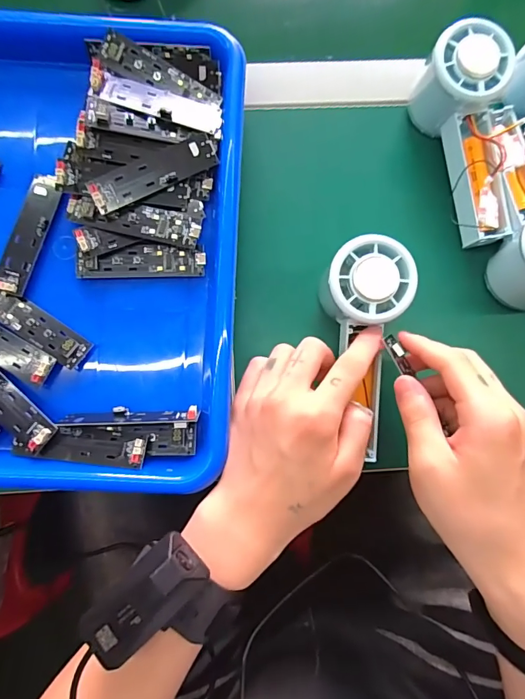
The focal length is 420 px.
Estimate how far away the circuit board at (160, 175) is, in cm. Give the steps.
Edges: (91, 199), (216, 145)
True size: about 9.6 cm
Apparent size = sqrt((216 - 91)^2 + (199 - 145)^2) = 136 px
Distance = focal length * true size / apparent size = 420 * 9.6 / 136 = 29.6 cm
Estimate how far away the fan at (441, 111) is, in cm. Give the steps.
Edges: (469, 17), (463, 248)
True size: about 17.8 cm
Apparent size = sqrt((469 - 463)^2 + (248 - 17)^2) = 231 px
Distance = focal length * true size / apparent size = 420 * 17.8 / 231 = 32.4 cm
